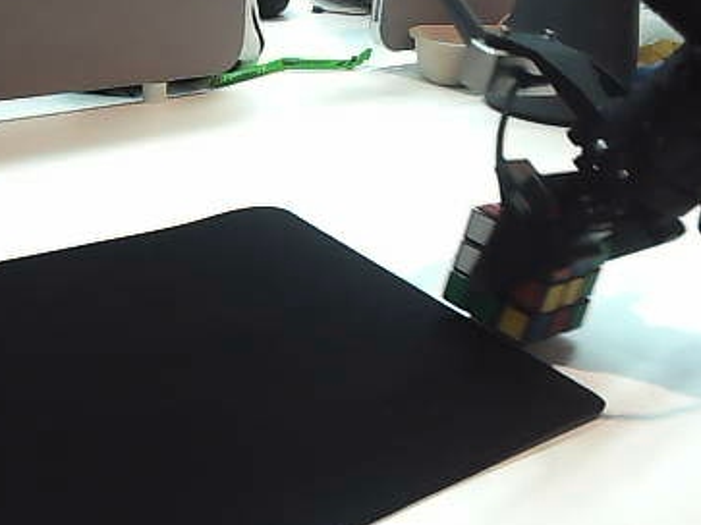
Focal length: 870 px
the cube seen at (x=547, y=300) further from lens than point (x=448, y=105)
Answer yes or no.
no
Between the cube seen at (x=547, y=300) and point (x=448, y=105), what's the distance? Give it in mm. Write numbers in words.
five hundred six millimetres
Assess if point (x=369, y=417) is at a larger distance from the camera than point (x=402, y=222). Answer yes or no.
no
